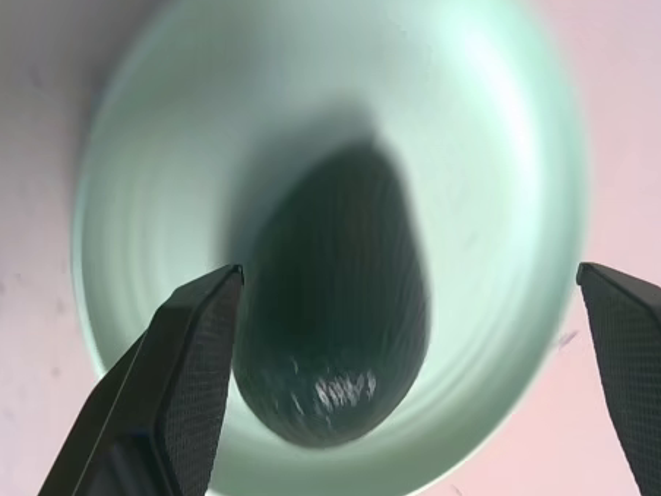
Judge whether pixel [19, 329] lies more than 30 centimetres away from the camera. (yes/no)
no
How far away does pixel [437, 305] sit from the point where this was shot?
21.6 centimetres
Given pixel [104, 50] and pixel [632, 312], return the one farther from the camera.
pixel [104, 50]
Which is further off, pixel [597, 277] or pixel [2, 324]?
pixel [2, 324]
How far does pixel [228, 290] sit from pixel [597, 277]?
7.6 centimetres
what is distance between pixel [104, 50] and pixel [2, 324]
7.8 centimetres
